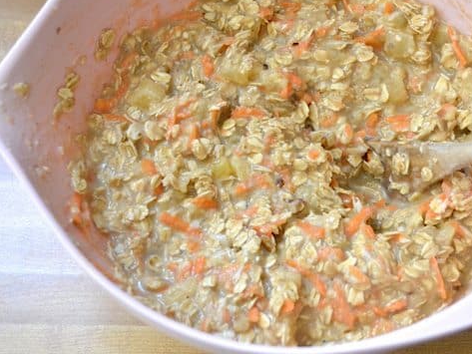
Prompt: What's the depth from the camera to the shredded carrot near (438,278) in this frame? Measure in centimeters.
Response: 43 cm, roughly.

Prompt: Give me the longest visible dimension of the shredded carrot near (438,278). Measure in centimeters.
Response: About 2 cm, I think.

